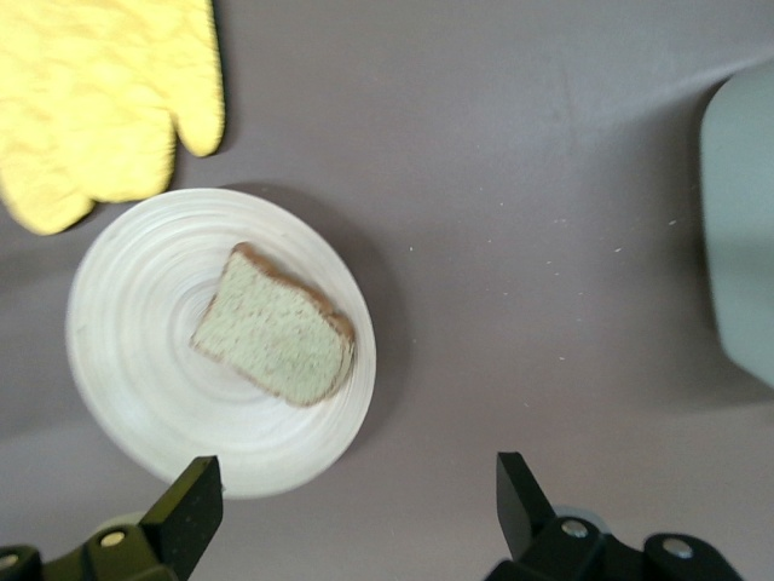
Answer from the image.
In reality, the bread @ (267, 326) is 13.6 cm wide.
